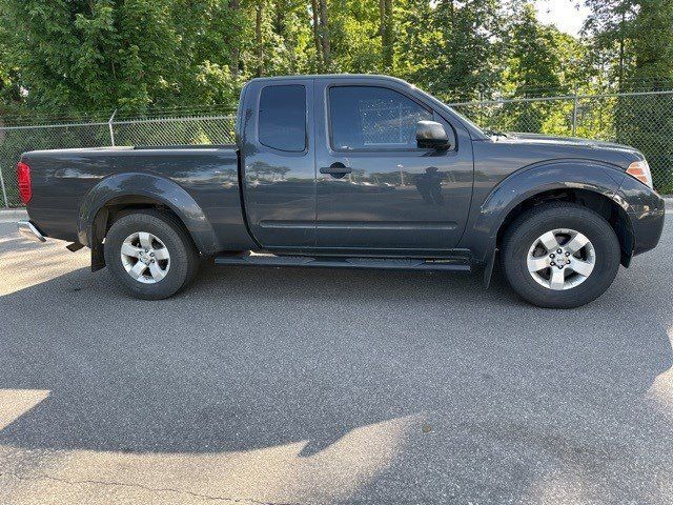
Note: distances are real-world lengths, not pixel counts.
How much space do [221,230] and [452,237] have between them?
2.05 meters

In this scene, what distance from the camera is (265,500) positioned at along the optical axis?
2355 millimetres

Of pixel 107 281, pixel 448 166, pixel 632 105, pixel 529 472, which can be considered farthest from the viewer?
pixel 632 105

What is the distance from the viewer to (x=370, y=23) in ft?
89.8

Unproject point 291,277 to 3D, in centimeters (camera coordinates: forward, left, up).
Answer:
(561, 47, -26)

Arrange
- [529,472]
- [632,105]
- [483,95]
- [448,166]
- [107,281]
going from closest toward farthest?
1. [529,472]
2. [448,166]
3. [107,281]
4. [632,105]
5. [483,95]

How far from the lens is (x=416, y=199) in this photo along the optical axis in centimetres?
440

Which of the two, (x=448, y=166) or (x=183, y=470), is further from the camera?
(x=448, y=166)

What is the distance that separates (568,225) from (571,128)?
23.4 feet

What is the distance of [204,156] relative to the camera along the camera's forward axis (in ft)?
15.3

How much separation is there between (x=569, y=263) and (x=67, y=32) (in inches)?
468

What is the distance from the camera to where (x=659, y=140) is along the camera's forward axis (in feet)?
32.8

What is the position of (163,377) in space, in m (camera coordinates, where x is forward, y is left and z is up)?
(3.54, 1.16, -0.83)

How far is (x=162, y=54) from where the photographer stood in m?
12.8

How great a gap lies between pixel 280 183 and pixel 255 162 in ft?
0.95

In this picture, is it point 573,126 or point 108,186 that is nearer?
point 108,186

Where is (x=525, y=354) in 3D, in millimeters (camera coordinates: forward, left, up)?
(3664, -1305, -702)

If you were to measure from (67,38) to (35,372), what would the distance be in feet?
34.9

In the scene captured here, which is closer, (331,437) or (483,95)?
(331,437)

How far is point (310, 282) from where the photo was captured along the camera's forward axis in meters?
5.41

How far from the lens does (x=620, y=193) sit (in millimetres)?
4184

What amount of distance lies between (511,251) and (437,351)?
1182 millimetres

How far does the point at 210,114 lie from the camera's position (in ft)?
46.5
